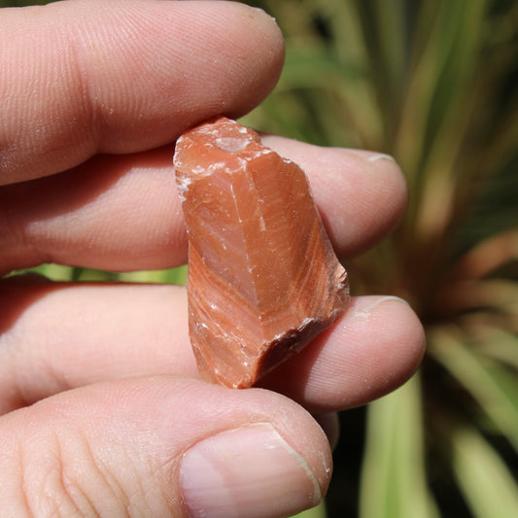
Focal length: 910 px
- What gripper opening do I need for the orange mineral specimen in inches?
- It measures about 0.8 in.
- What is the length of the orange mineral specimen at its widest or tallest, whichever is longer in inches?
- It's about 1.5 in long.
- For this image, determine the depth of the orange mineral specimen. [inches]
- I'd estimate 5.1 in.
